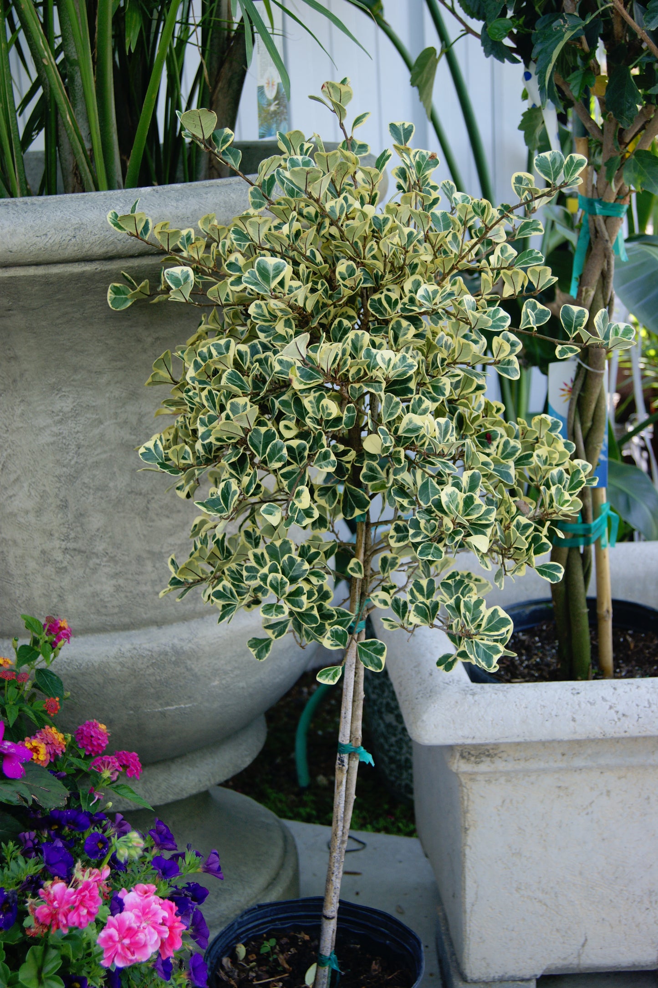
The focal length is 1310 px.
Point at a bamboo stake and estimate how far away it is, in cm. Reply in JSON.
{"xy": [604, 592], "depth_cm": 176.2}
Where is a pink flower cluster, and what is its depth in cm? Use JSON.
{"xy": [140, 929], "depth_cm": 127.0}
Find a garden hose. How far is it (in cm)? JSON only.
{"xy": [303, 733], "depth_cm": 224.7}
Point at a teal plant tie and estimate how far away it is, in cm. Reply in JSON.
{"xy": [583, 236], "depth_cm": 169.2}
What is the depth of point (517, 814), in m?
1.536
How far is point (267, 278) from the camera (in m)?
1.282
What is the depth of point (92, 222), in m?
1.425
